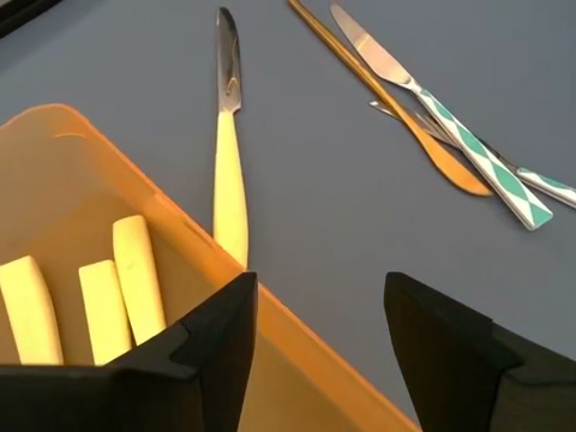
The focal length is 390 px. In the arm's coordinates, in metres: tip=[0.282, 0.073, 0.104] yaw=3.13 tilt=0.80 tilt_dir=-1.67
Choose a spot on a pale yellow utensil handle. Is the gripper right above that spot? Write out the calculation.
Pale yellow utensil handle: pixel (231, 223)
Going straight down, the gripper lands at: (286, 342)
Gap right in the image: about -0.032 m
Gap up in the image: about 0.063 m
Image right, in the arm's axes = (cos(yaw), sin(yaw)) = (cos(3.13), sin(3.13)) = (-1.000, 0.012)
Image up, in the arm's axes = (-sin(yaw), cos(yaw)) = (-0.012, -1.000)
Move = gap right * image right + gap up * image up = -0.032 * (-1.000, 0.012) + 0.063 * (-0.012, -1.000) = (0.031, -0.063) m
Target = tip + move = (0.282, 0.073) + (0.031, -0.063) = (0.313, 0.010) m
Length of the move = sqrt(0.031^2 + (-0.063)^2) = 0.070 m
Lined up (within 0.02 m)? 0.070 >= 0.02, so no
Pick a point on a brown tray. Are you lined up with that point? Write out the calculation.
Brown tray: pixel (29, 197)
Going straight down, the gripper lands at: (286, 342)
Gap right in the image: about -0.152 m
Gap up in the image: about 0.079 m
Image right, in the arm's axes = (cos(yaw), sin(yaw)) = (cos(3.13), sin(3.13)) = (-1.000, 0.012)
Image up, in the arm's axes = (-sin(yaw), cos(yaw)) = (-0.012, -1.000)
Move = gap right * image right + gap up * image up = -0.152 * (-1.000, 0.012) + 0.079 * (-0.012, -1.000) = (0.151, -0.081) m
Target = tip + move = (0.282, 0.073) + (0.151, -0.081) = (0.433, -0.008) m
Length of the move = sqrt(0.151^2 + (-0.081)^2) = 0.171 m
Lined up (within 0.02 m)? 0.171 >= 0.02, so no
